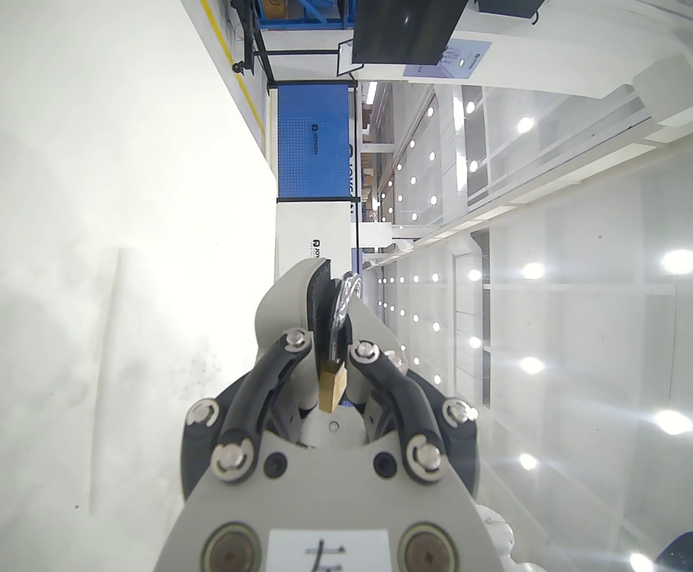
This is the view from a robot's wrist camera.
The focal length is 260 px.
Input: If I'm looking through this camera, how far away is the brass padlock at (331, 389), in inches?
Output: about 4.4 inches
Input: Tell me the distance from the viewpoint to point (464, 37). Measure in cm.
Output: about 230.1 centimeters
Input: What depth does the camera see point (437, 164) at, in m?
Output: about 5.488 meters
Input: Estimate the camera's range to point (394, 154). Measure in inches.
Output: about 244.7 inches
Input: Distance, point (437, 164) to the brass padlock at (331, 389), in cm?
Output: about 637.9 centimeters
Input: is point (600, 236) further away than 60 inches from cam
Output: yes
